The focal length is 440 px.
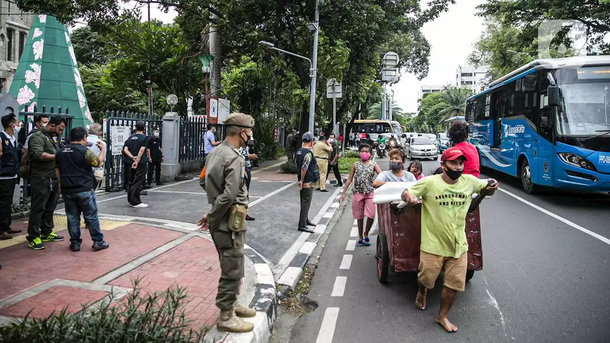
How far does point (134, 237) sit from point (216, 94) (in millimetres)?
11019

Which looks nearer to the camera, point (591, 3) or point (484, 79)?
point (591, 3)

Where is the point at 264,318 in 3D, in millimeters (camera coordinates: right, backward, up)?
(-360, -3902, -1319)

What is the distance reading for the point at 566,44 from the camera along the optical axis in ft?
68.1

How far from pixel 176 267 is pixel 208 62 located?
1296cm

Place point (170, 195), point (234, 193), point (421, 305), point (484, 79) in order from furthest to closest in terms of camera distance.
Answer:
1. point (484, 79)
2. point (170, 195)
3. point (421, 305)
4. point (234, 193)

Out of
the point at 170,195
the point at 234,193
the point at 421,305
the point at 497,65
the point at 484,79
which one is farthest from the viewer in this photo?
the point at 484,79

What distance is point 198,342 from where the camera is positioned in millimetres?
3082

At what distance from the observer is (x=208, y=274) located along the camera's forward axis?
16.7ft

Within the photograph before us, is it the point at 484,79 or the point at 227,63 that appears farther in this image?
the point at 484,79

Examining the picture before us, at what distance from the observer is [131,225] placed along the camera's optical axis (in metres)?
7.48

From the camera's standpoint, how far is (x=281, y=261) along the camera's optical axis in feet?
19.4

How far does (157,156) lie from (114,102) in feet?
66.2

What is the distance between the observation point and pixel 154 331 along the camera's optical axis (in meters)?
2.96

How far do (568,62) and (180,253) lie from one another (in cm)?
936

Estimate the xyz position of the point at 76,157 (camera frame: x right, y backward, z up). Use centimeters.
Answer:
(-298, -567, 18)

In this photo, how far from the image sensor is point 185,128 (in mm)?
15328

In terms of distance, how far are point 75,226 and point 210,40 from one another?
1260cm

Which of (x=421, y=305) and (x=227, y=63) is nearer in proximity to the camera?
(x=421, y=305)

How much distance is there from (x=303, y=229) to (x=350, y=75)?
13.2 metres

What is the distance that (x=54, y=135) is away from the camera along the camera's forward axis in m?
6.38

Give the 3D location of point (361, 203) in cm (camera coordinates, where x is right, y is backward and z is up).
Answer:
(86, -666, -48)

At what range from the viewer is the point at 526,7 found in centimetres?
1939
